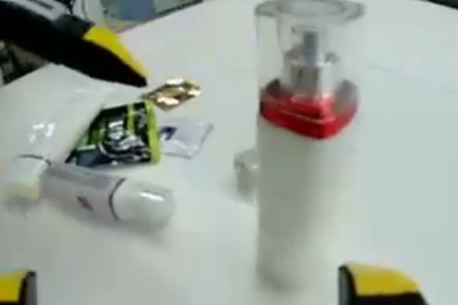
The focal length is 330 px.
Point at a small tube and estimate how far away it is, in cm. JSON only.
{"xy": [112, 197], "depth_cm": 24.4}
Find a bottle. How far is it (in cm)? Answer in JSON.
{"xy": [307, 33], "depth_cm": 11.6}
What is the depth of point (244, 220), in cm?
24.1
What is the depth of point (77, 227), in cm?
25.6
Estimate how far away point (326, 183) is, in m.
0.136
